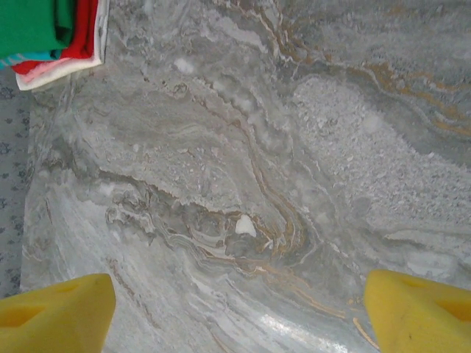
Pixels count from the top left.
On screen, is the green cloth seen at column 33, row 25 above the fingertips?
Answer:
Yes
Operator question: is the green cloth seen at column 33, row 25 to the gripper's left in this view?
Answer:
Yes
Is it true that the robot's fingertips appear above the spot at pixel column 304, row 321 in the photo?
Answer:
Yes
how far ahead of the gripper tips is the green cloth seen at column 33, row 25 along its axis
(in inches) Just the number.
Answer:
13.6
